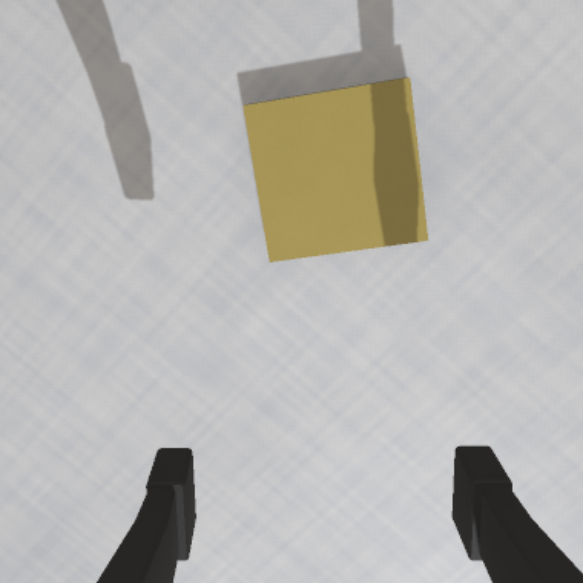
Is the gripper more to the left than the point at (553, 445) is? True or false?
true
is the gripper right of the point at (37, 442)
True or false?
true
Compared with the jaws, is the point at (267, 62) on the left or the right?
left
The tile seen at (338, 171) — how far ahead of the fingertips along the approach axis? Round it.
roughly 4cm
